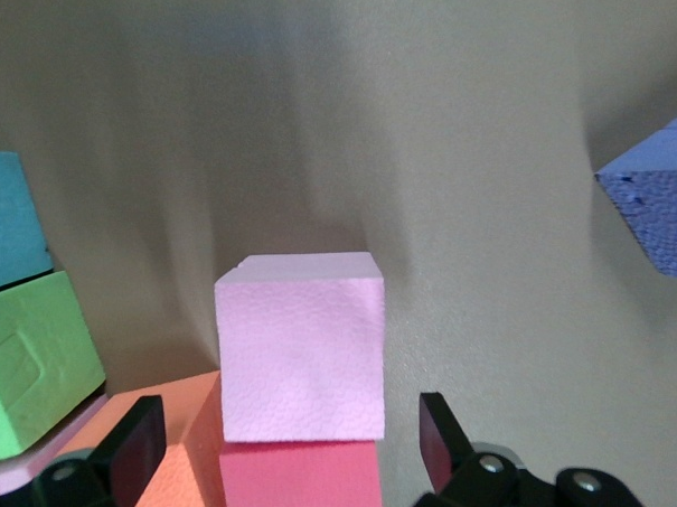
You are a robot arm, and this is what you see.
- Tell me the sideways distance I'd have to cover to line up with the pale pink block at <11, 473>. Give it in m. Roughly is fine. Format: JSON Use signs: + is right.
- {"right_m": -0.10}
- Compute the distance along the gripper's forward axis from the finger tips to the cube at <3, 251>. Give it in m. Roughly is fine. Format: JSON
- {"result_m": 0.03}
- How far is the orange block at <188, 479> from the end effector fingertips in m? Roughly is fine. Format: JSON
- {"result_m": 0.05}
- How far do the fingertips need to slide left or right to match up with the cube at <3, 251> in m? Roughly is fine. Format: JSON Positive means right.
- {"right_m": -0.13}
